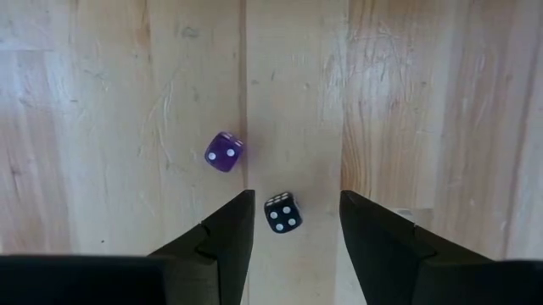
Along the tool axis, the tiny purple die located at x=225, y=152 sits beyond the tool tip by 13 millimeters.
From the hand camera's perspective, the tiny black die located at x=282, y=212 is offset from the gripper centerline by 13 millimeters down.
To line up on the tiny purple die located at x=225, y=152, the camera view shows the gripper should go up.
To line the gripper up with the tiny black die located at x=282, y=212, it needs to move 6 millimeters to the left.
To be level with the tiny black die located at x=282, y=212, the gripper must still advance 11 millimeters.
